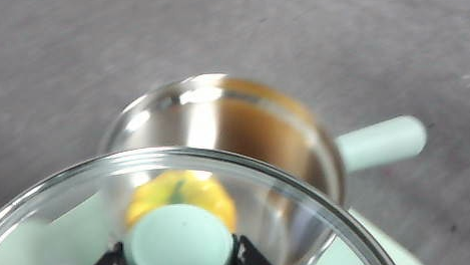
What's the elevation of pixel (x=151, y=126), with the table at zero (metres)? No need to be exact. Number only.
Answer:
0.14
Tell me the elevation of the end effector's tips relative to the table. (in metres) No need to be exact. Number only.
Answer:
0.26
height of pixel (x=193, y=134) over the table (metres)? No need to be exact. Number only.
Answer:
0.13
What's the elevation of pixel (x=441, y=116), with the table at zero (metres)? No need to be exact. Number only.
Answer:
0.00
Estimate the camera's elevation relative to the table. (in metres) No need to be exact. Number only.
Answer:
0.38
